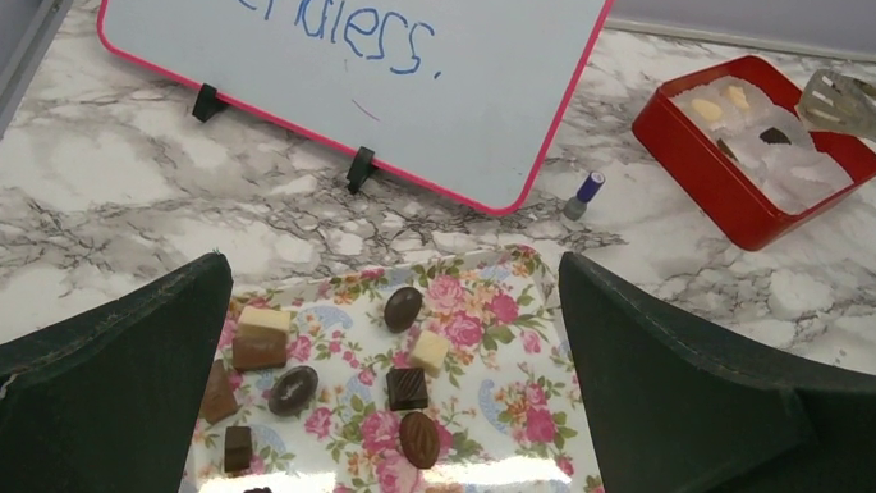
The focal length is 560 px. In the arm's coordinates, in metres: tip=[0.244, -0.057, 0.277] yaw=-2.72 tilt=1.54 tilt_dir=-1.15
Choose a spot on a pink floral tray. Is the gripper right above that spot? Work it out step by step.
Pink floral tray: at (507, 406)
Where the gripper would land: (333, 474)
Gap right in the picture ≈ 0.121 m
Gap up in the picture ≈ 0.049 m
Picture right, in the arm's axes = (cos(yaw), sin(yaw)) = (cos(-2.72), sin(-2.72)) = (-0.912, -0.409)
Picture up, in the arm's axes = (-sin(yaw), cos(yaw)) = (0.409, -0.912)
Move = gap right × picture right + gap up × picture up = 0.121 × (-0.912, -0.409) + 0.049 × (0.409, -0.912) = (-0.090, -0.094) m
New position = tip + move = (0.244, -0.057) + (-0.090, -0.094) = (0.154, -0.151) m
Distance to move = √((-0.090)² + (-0.094)²) = 0.130 m
Lined up (within 0.02 m)? 0.130 ≥ 0.02, so no
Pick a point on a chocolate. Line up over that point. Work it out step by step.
Chocolate: at (296, 386)
Where the gripper would land: (333, 474)
Gap right in the picture ≈ -0.030 m
Gap up in the picture ≈ 0.048 m
Picture right, in the arm's axes = (cos(yaw), sin(yaw)) = (cos(-2.72), sin(-2.72)) = (-0.912, -0.409)
Picture up, in the arm's axes = (-sin(yaw), cos(yaw)) = (0.409, -0.912)
Move = gap right × picture right + gap up × picture up = -0.030 × (-0.912, -0.409) + 0.048 × (0.409, -0.912) = (0.047, -0.032) m
New position = tip + move = (0.244, -0.057) + (0.047, -0.032) = (0.291, -0.089) m
Distance to move = √(0.047² + (-0.032)²) = 0.057 m
Lined up before moving (within 0.02 m)? 0.057 ≥ 0.02, so no
